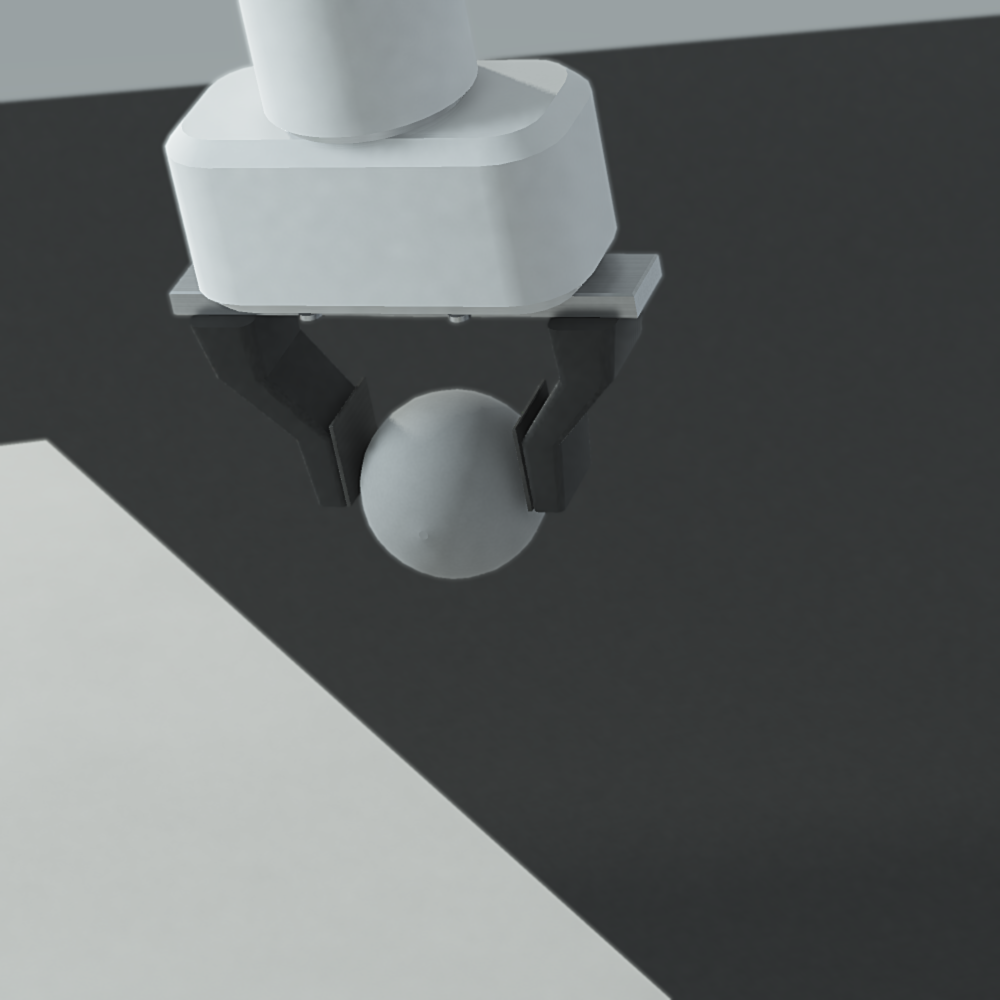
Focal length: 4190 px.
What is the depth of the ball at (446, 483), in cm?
91.9
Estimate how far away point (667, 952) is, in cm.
325.9
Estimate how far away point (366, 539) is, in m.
4.139
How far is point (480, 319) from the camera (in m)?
4.856
